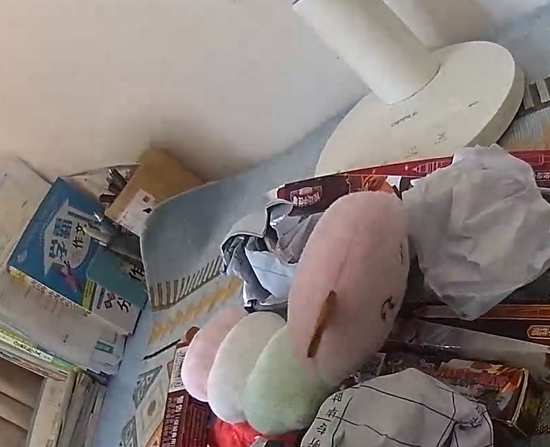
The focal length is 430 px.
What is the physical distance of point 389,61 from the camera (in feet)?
0.867

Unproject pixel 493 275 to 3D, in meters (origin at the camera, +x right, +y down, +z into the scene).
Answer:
(0.061, 0.013, 0.109)

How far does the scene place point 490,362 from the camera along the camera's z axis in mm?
115

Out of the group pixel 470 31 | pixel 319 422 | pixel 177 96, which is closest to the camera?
pixel 319 422

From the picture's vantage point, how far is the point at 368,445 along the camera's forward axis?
96 mm

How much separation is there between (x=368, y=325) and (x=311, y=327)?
0.015 meters

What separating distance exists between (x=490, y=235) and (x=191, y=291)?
36.8 cm

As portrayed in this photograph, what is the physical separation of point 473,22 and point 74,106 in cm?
43.6

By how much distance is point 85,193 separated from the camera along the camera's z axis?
0.593 meters

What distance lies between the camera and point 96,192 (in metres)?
0.597

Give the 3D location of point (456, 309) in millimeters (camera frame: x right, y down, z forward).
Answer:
(55, 25, 119)

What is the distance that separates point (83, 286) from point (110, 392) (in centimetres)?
14.9

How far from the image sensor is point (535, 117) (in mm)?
192

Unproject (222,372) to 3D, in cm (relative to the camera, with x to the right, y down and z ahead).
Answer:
(-2.5, 6.4, 18.2)

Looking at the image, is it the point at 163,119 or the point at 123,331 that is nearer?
the point at 163,119

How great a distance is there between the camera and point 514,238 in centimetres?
10.7

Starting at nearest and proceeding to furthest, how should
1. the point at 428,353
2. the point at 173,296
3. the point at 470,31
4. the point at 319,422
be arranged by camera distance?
the point at 319,422 < the point at 428,353 < the point at 470,31 < the point at 173,296

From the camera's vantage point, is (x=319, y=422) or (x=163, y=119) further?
(x=163, y=119)

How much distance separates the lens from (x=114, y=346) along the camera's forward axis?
57.0 centimetres

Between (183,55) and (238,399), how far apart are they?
34.1cm

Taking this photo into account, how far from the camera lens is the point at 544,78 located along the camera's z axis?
0.205m

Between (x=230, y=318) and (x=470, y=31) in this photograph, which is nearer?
(x=230, y=318)

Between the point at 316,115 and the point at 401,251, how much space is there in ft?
1.055
